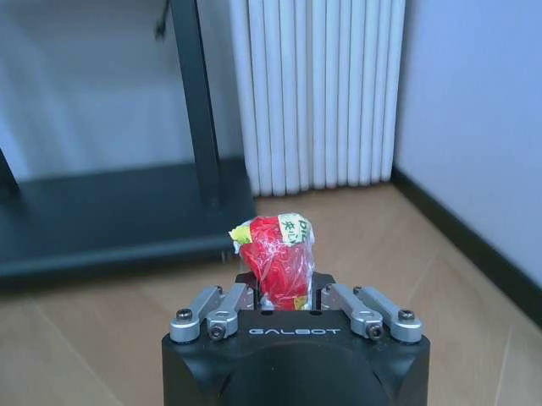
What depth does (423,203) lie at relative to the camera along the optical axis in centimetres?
77.7

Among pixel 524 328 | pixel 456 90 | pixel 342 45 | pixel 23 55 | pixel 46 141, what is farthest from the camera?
pixel 46 141

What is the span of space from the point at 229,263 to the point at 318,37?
1.715 ft

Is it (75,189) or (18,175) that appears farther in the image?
(18,175)

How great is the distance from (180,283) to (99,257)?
15.0 centimetres

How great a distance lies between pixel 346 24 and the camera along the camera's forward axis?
2.329ft

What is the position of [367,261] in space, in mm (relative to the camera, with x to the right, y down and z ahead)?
(196, 109, 647)

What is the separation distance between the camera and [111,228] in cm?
65.2

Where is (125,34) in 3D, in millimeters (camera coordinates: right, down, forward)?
(-347, -425, 812)

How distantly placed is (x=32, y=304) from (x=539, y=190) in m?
0.859

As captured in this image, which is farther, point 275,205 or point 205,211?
point 275,205

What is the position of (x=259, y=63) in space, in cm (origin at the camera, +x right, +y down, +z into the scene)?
(-1.6, -31.6, 73.3)

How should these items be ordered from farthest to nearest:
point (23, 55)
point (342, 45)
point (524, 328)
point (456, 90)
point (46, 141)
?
1. point (46, 141)
2. point (23, 55)
3. point (342, 45)
4. point (456, 90)
5. point (524, 328)

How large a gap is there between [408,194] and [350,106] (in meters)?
0.268

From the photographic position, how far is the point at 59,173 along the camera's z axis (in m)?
0.956

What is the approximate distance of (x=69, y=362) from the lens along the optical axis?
489 millimetres

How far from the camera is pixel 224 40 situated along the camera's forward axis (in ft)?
2.714

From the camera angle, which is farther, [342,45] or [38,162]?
[38,162]

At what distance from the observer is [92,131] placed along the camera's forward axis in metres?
0.914

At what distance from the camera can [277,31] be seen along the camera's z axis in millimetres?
702

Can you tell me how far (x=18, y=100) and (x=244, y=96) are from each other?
0.603 m

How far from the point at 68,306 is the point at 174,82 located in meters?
0.594

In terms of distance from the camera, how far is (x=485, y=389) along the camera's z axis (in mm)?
416
